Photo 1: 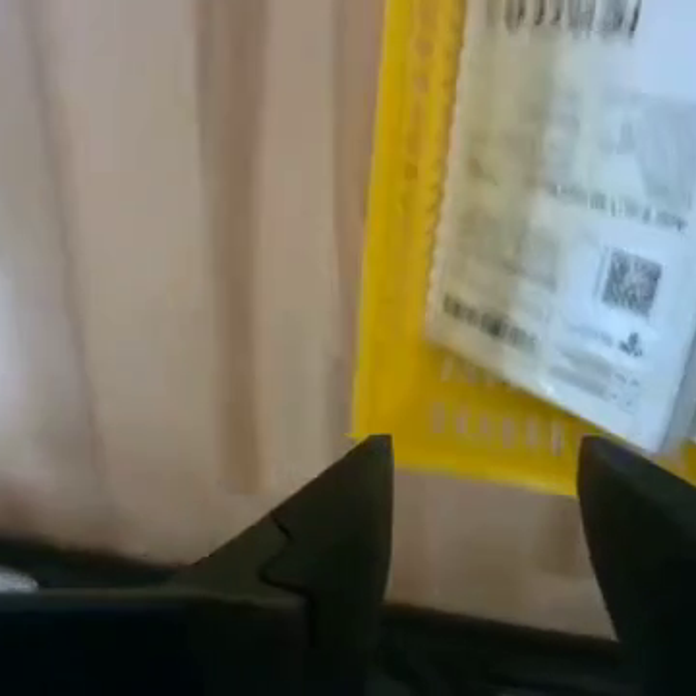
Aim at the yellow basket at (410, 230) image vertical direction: up
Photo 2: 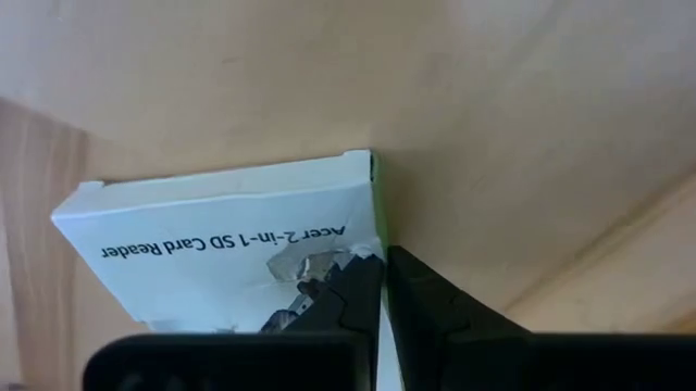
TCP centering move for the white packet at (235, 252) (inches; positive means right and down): -1.6, -0.4
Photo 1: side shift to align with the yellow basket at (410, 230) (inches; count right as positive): -0.6
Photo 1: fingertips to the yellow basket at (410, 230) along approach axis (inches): 2.9
